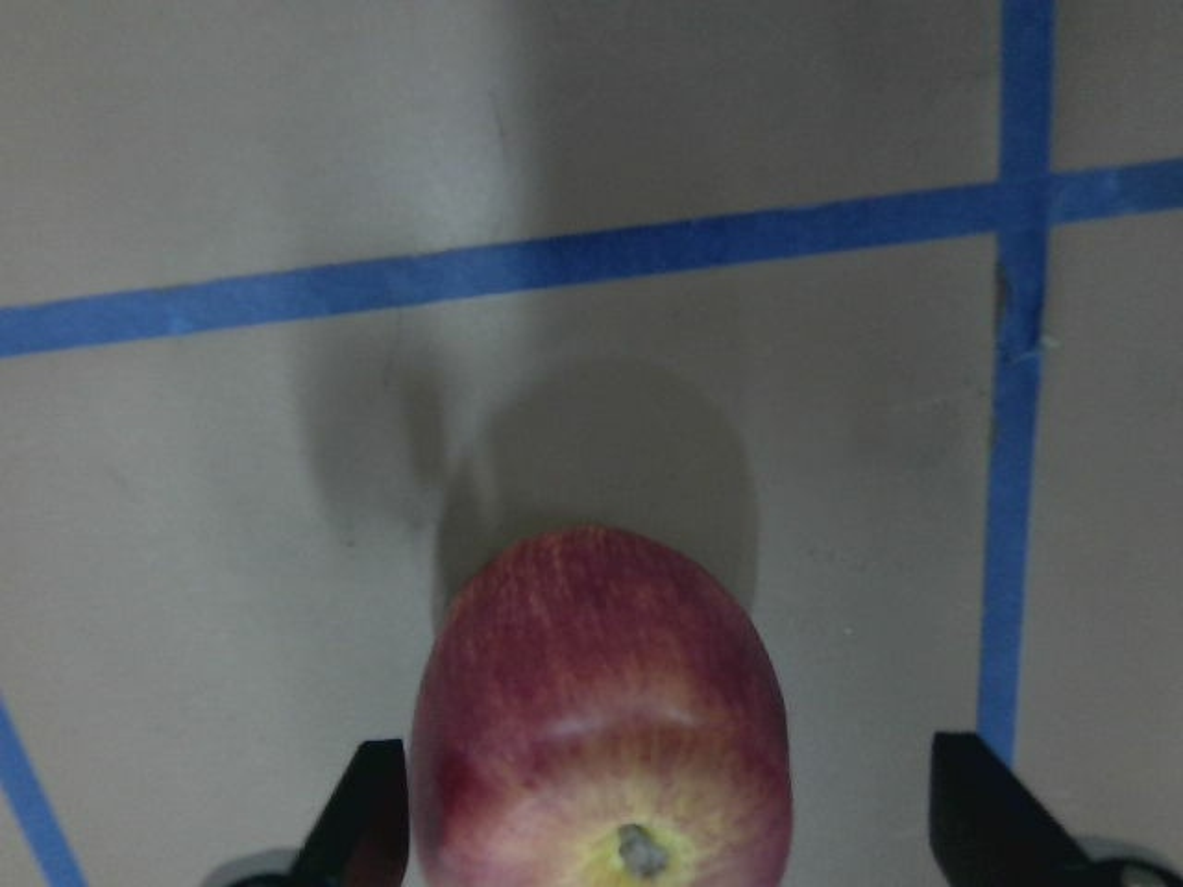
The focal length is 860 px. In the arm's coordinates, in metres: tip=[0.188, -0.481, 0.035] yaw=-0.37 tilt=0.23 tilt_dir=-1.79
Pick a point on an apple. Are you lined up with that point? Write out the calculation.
Apple: at (601, 730)
Going straight down, the gripper lands at: (662, 754)
Gap right in the picture: about -0.012 m
Gap up in the picture: about 0.015 m
Picture right, in the arm's axes = (cos(yaw), sin(yaw)) = (cos(-0.37), sin(-0.37)) = (0.932, -0.362)
Picture up, in the arm's axes = (-sin(yaw), cos(yaw)) = (0.362, 0.932)
Move = gap right * picture right + gap up * picture up = -0.012 * (0.932, -0.362) + 0.015 * (0.362, 0.932) = (-0.006, 0.018) m
New position = tip + move = (0.188, -0.481) + (-0.006, 0.018) = (0.182, -0.463) m
Length of the move = sqrt((-0.006)^2 + 0.018^2) = 0.019 m
Lined up (within 0.02 m)? 0.019 < 0.02, so yes
